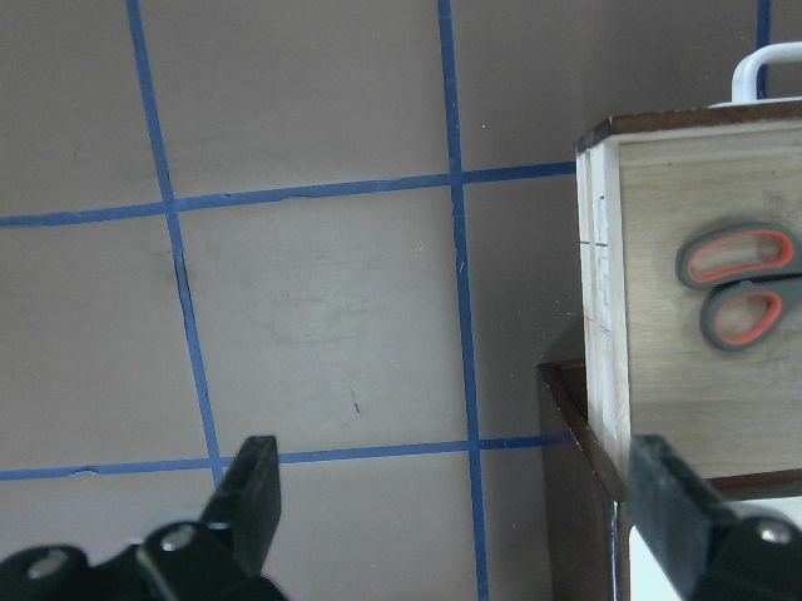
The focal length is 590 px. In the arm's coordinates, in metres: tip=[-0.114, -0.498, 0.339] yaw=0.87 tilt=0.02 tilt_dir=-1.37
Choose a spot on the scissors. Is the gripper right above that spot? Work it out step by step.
Scissors: at (747, 262)
Going straight down, the gripper lands at: (440, 255)
Offset right in the picture ≈ 0.190 m
Offset up in the picture ≈ 0.012 m
Picture right, in the arm's axes = (cos(yaw), sin(yaw)) = (cos(0.87), sin(0.87)) = (0.645, 0.764)
Picture up, in the arm's axes = (-sin(yaw), cos(yaw)) = (-0.764, 0.645)
Move = offset right × picture right + offset up × picture up = 0.190 × (0.645, 0.764) + 0.012 × (-0.764, 0.645) = (0.113, 0.153) m
Target = tip + move = (-0.114, -0.498) + (0.113, 0.153) = (-0.001, -0.345) m
Distance to move = √(0.113² + 0.153²) = 0.190 m
Lined up (within 0.02 m)? 0.190 ≥ 0.02, so no
